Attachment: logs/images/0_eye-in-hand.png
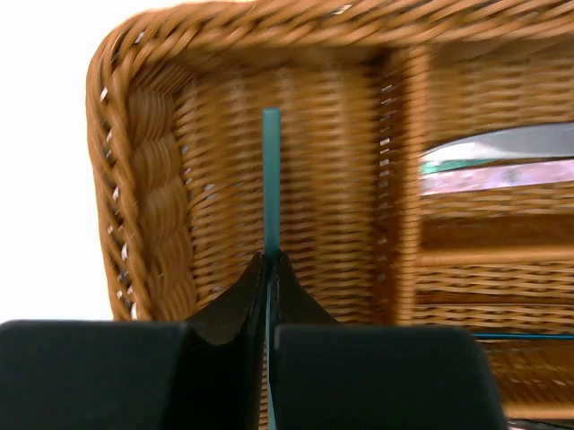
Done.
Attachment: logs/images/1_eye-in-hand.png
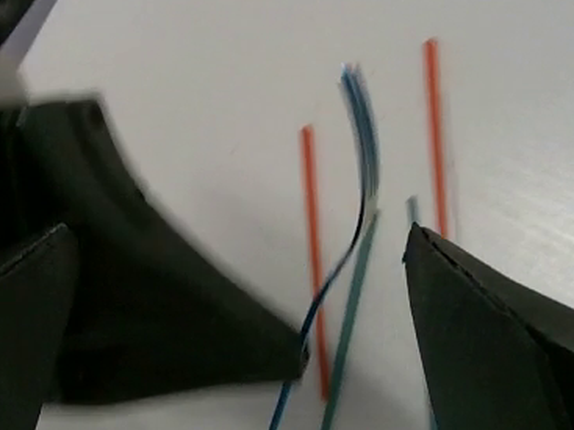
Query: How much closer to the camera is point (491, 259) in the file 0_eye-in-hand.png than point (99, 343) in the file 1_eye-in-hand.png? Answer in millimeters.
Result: 46mm
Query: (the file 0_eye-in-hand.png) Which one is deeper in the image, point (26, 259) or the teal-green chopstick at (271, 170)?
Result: Point (26, 259)
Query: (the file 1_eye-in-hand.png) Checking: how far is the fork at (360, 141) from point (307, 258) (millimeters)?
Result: 90mm
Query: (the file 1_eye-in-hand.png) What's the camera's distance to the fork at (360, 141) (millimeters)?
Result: 428mm
